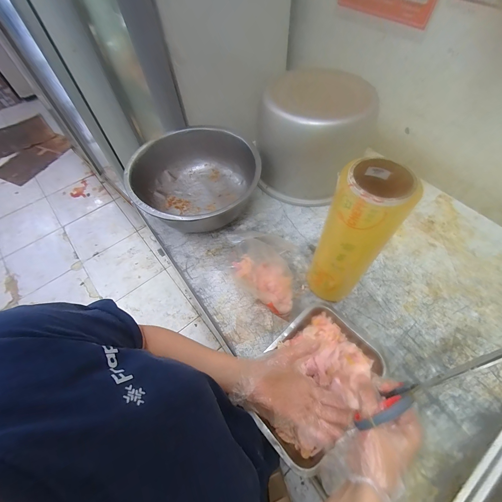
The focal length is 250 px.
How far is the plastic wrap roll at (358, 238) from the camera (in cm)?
45.0
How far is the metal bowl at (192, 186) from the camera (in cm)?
68.0
